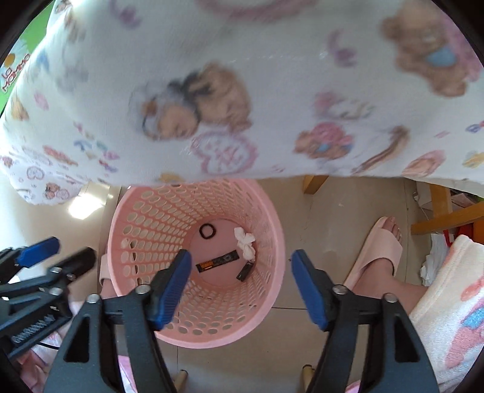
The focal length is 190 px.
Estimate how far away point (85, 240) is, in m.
0.34
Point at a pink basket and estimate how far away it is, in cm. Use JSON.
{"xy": [155, 223], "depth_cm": 30.0}
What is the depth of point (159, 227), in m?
0.31
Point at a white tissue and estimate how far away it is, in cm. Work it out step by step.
Location: (246, 239)
Endpoints: (242, 228), (251, 261)
Size in the image = √((251 - 242)² + (261 - 228)²) = 34 px
Physical size ≈ 7.4 cm
Depth = focal length × physical size / size in the image = 190 × 7.4 / 34 = 41.4 cm
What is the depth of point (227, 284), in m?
0.39
